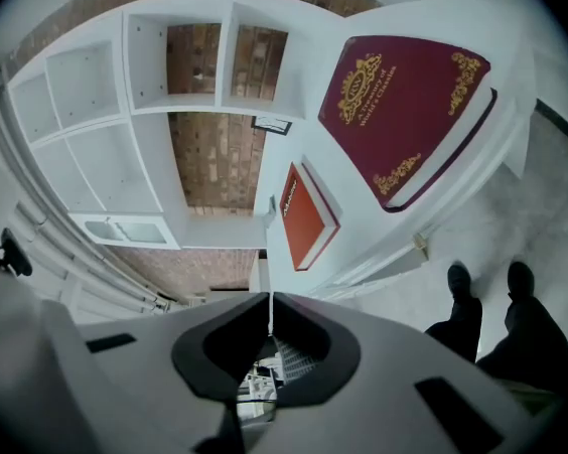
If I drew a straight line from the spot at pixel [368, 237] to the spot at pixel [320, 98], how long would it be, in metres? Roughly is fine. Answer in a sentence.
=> The spot at pixel [320, 98] lies at a distance from the spot at pixel [368, 237] of about 0.34 m.
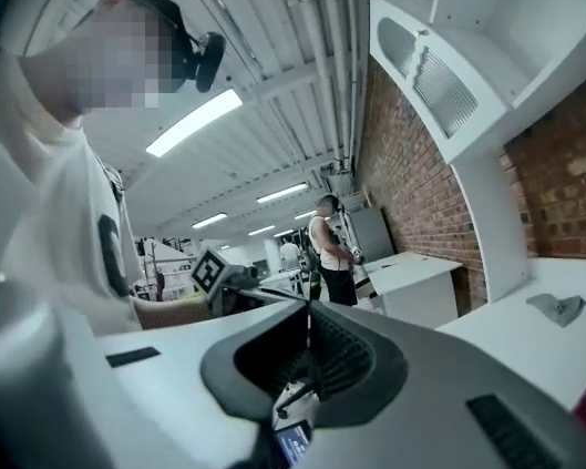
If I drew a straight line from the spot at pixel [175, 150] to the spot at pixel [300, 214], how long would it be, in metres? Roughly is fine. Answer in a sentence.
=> The spot at pixel [300, 214] lies at a distance from the spot at pixel [175, 150] of about 2.91 m.
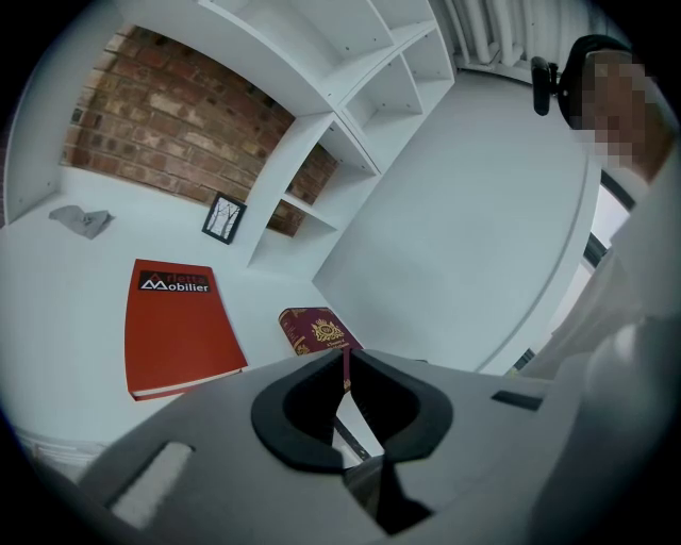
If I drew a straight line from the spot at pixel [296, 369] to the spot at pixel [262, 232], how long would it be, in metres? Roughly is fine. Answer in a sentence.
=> The spot at pixel [262, 232] lies at a distance from the spot at pixel [296, 369] of about 0.42 m.
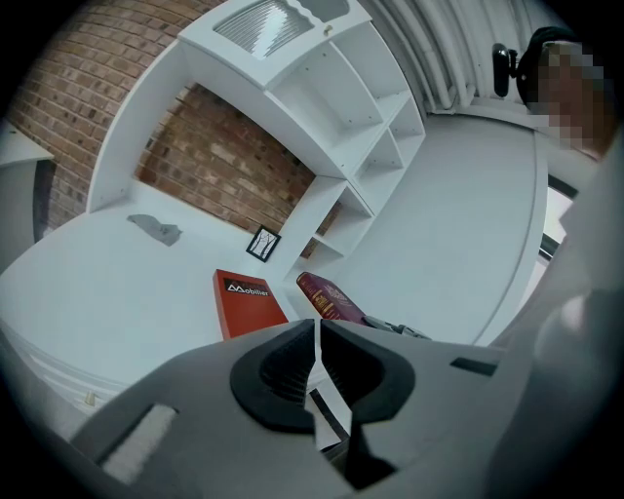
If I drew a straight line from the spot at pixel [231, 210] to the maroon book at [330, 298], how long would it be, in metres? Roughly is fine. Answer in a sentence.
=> The maroon book at [330, 298] lies at a distance from the spot at pixel [231, 210] of about 0.61 m.
